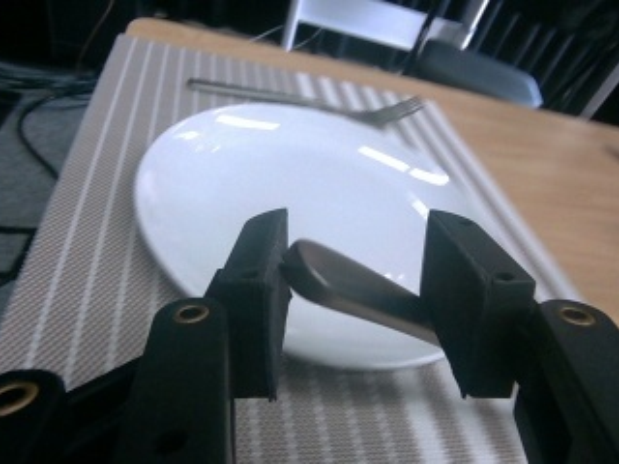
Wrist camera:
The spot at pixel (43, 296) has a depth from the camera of 167 millimetres.
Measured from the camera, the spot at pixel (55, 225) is 193 millimetres away.
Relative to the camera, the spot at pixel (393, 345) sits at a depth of 180 millimetres.
